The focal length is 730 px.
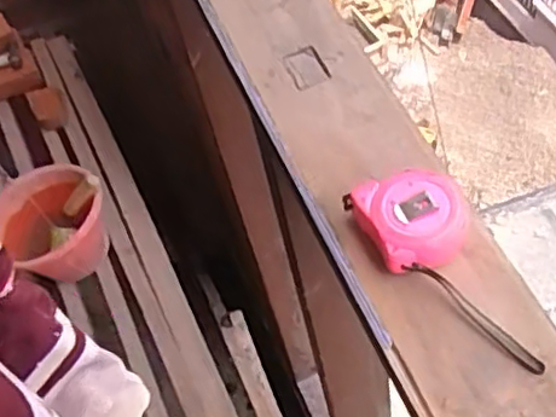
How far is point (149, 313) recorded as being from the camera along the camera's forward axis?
167.1 centimetres

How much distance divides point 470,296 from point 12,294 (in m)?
0.338

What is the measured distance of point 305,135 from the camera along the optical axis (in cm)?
70.9

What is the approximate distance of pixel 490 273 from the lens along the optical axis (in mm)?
591

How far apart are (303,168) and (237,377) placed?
150.9 centimetres

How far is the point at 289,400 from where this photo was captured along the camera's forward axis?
277.8 centimetres

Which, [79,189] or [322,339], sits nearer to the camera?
[322,339]

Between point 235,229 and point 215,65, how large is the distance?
156.8 cm

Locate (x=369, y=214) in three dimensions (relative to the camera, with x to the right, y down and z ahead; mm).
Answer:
(77, 6, 609)

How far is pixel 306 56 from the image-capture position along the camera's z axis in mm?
780

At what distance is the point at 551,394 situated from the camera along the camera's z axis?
0.524 metres

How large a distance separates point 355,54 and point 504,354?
0.371 m

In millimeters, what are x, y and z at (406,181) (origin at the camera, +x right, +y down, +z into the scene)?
(110, -22, 613)

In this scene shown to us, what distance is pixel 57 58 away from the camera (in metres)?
2.210

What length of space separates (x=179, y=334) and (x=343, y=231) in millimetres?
1087

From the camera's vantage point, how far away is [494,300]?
1.884 feet

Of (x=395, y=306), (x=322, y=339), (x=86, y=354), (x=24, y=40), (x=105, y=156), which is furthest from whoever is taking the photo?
(x=24, y=40)

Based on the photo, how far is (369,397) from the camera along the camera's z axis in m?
1.563

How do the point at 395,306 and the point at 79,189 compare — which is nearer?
the point at 395,306

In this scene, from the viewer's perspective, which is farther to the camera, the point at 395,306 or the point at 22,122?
the point at 22,122

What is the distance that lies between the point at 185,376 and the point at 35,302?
42.13 inches

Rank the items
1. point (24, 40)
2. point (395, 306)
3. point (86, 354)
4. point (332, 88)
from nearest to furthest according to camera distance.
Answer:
point (86, 354), point (395, 306), point (332, 88), point (24, 40)

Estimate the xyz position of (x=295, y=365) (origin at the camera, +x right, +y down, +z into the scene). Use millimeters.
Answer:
(70, 592, 2722)
